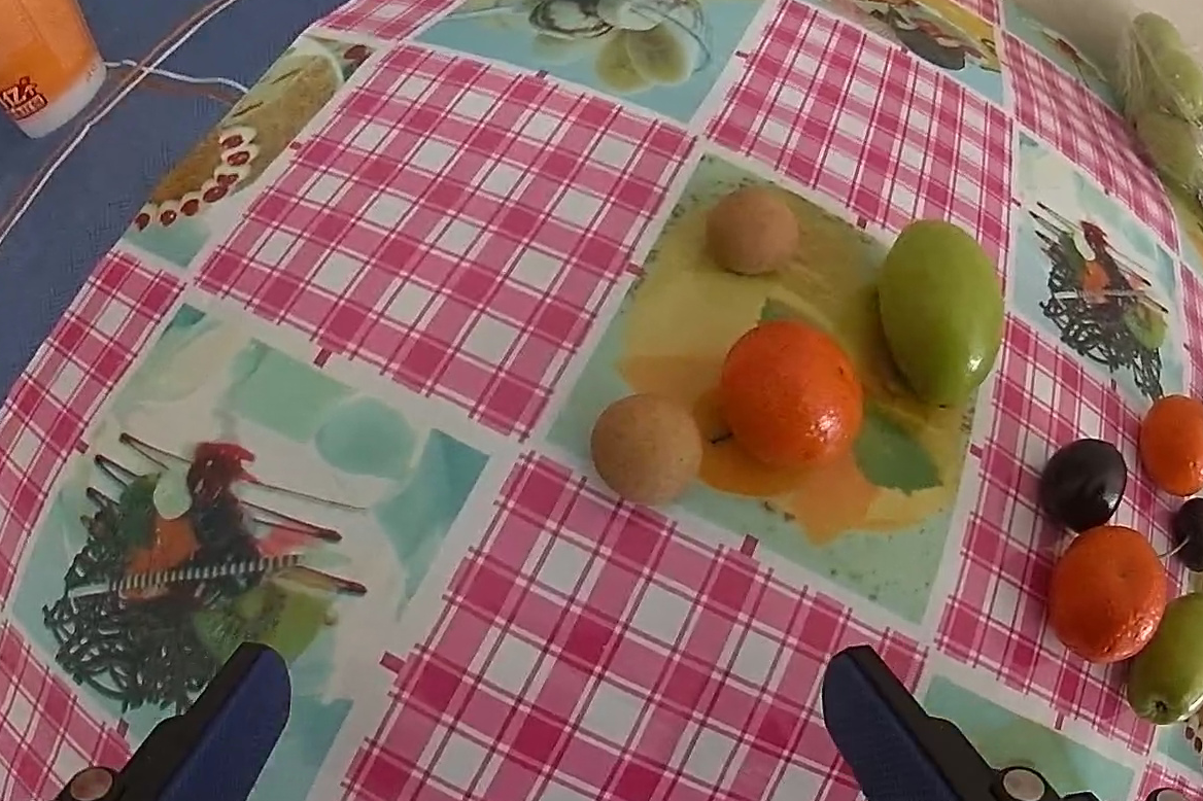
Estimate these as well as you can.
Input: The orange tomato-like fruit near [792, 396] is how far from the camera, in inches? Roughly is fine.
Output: approximately 5 inches
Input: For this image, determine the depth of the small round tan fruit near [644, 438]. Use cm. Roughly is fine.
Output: approximately 14 centimeters
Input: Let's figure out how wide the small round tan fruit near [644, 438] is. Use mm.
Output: approximately 25 millimeters
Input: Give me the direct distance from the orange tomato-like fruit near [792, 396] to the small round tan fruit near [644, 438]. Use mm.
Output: approximately 35 millimeters
